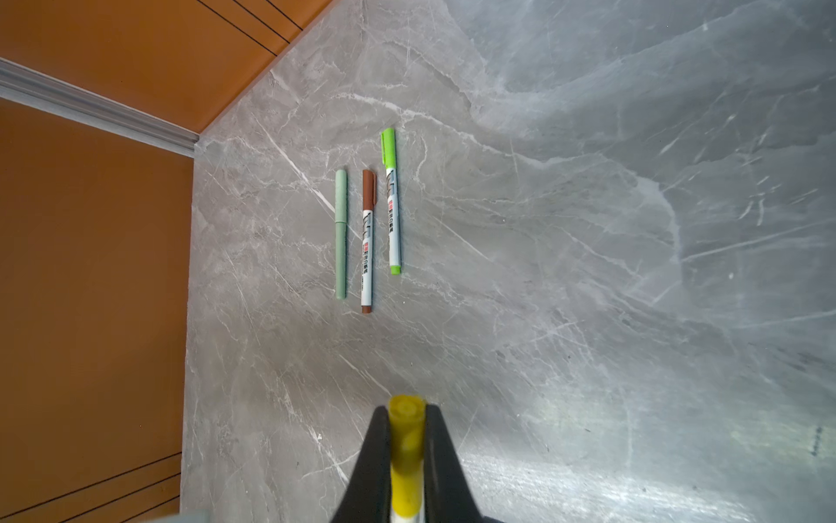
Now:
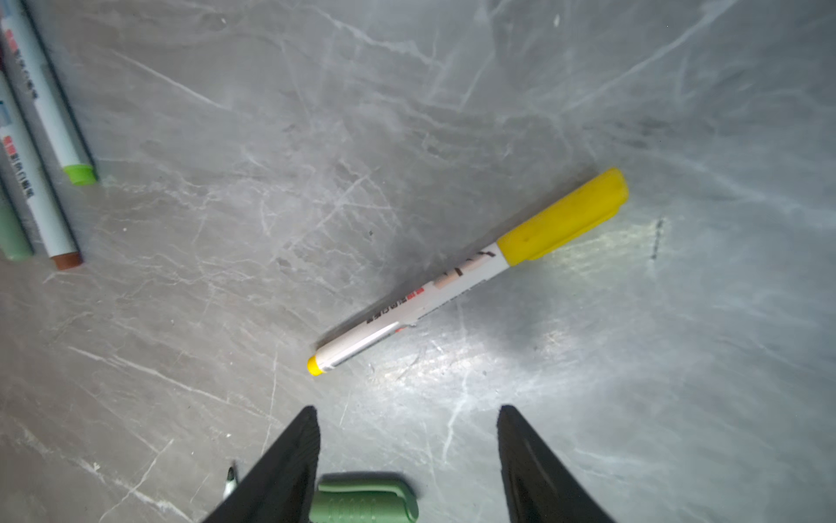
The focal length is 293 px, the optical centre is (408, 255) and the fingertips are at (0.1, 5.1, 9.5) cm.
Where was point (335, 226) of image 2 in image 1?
[544, 345]
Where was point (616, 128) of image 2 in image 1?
[778, 351]
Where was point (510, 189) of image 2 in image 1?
[683, 364]
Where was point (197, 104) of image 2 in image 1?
[473, 254]
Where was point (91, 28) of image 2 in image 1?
[427, 205]
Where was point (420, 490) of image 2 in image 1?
out of view
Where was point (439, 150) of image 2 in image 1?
[631, 323]
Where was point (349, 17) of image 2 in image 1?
[582, 238]
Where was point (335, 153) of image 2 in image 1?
[555, 303]
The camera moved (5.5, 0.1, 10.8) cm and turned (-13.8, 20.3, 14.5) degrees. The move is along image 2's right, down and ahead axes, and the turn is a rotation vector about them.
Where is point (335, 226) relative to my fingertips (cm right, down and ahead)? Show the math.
In image 1: (544, 345)
Lens distortion: small
Corrected for the turn = (544, 345) rotated by (13.8, -20.3, -14.5) degrees = (437, 247)
Shift in x = 437 - 335 = 102 px
Pixels from centre = 437 - 408 = 29 px
Depth = (focal length * move right - pixels from centre * move ahead) / shift = (293 * 5.5 - 29 * 10.8) / 102 = (1611.5 - 313.2) / 102 = 1298.3 / 102 = 12.7 cm
Right of the camera = (x - centre x) * depth / focal length = (335 - 408) * 12.7 / 293 = -3.2 cm
Down from the camera = (y - centre y) * depth / focal length = (226 - 255) * 12.7 / 293 = -1.3 cm
From the fingertips = (right, down, depth) - fingertips = (-3.2, -1.3, 12.7) - (0.1, 5.1, 9.5) = (-3.3, -6.4, 3.2) cm
Is that point where the fingertips would close? no
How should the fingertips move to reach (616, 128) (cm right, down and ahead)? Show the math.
In image 1: (778, 351)
Lens distortion: small, but non-square pixels can throw off triangulation
Depth by eye: about 9.7 cm
Right of the camera: about 6.9 cm
Down from the camera: about -3.9 cm
From the fingertips = (right, down, depth) - fingertips = (6.9, -3.9, 9.7) - (0.1, 5.1, 9.5) = (6.8, -9.0, 0.2) cm
Is that point where the fingertips would close? no
